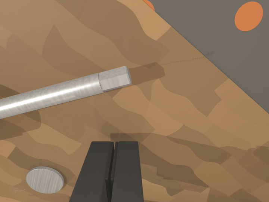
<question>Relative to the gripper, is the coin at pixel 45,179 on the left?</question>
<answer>yes</answer>
